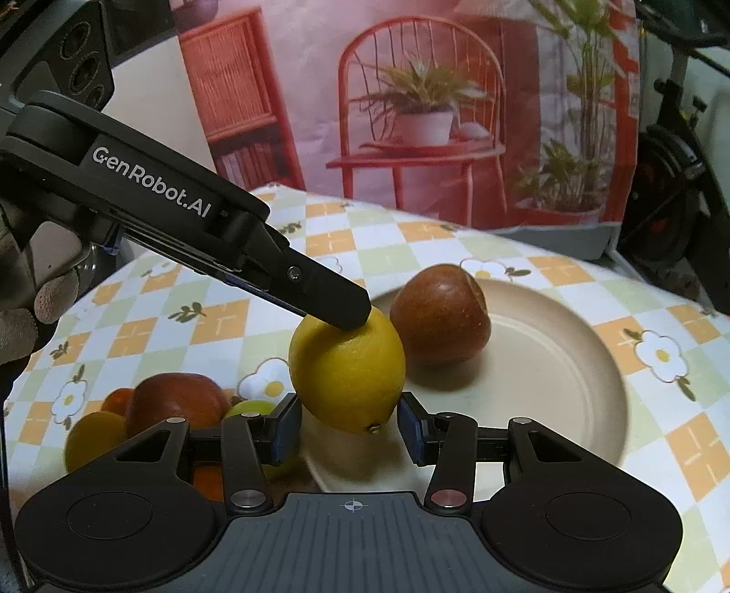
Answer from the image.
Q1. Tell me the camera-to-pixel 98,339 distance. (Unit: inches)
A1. 12.4

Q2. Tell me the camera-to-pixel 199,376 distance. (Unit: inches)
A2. 7.7

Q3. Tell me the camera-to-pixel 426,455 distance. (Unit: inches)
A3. 3.7

